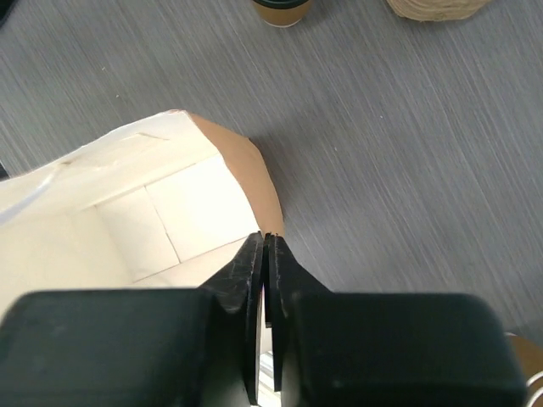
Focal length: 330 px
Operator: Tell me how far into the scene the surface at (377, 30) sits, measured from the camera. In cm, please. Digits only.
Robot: 37.3
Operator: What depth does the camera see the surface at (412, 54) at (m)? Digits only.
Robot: 0.375
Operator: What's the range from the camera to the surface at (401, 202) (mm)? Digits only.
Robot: 401
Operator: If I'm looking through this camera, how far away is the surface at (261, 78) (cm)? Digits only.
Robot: 38.4
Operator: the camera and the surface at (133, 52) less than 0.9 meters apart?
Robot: Yes
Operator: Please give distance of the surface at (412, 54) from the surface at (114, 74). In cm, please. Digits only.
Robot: 34.7
